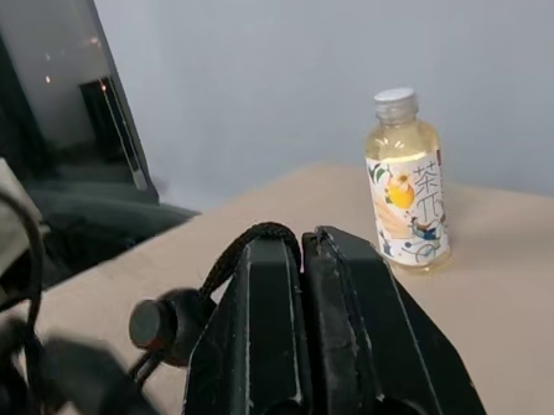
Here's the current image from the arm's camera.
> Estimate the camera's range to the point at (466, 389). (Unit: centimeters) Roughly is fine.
6 centimeters
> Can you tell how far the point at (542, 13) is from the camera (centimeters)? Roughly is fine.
63 centimeters
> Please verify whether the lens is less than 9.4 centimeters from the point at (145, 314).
No
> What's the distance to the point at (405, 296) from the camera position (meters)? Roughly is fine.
0.07 meters
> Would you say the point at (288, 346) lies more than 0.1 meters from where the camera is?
No
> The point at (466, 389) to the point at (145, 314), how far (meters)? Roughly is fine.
0.12 meters
